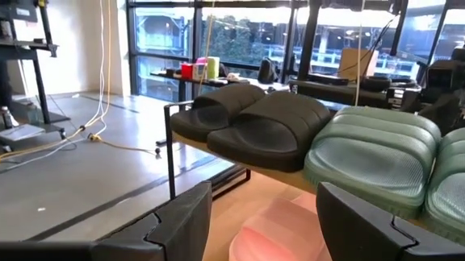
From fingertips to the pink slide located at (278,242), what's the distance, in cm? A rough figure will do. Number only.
23
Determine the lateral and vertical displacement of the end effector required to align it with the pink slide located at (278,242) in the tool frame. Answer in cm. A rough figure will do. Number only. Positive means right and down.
3, 16
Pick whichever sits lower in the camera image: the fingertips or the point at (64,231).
the point at (64,231)
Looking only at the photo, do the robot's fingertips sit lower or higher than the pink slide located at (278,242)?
higher
